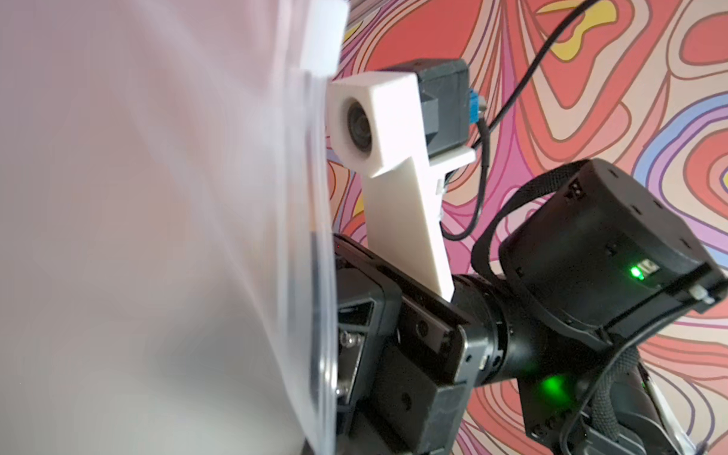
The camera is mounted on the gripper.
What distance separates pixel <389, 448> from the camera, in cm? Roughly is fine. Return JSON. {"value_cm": 15}
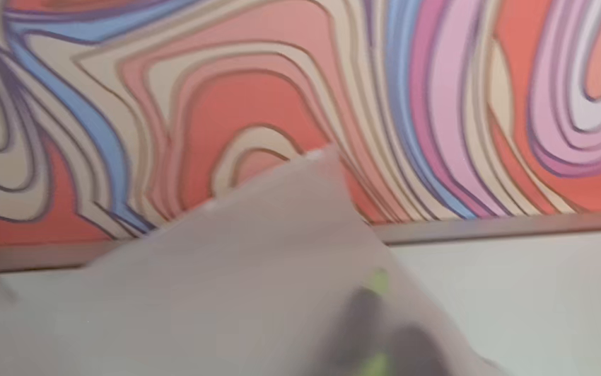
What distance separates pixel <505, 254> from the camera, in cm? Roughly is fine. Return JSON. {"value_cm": 43}
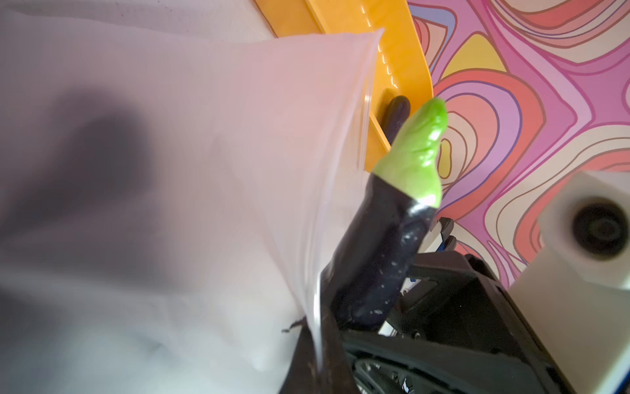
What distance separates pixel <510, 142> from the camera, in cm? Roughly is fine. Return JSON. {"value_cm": 46}
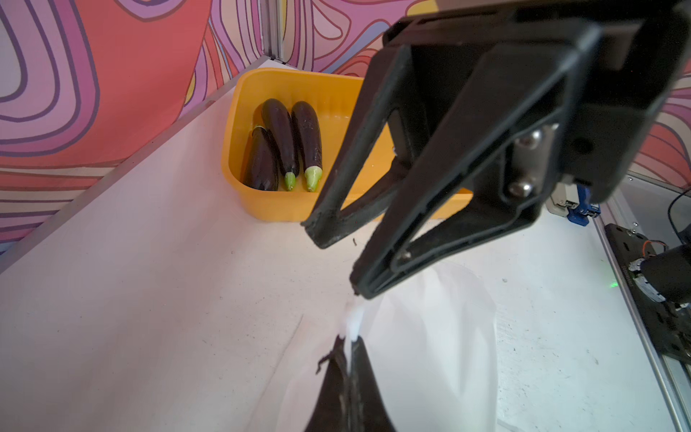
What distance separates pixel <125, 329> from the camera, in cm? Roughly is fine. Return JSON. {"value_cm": 22}
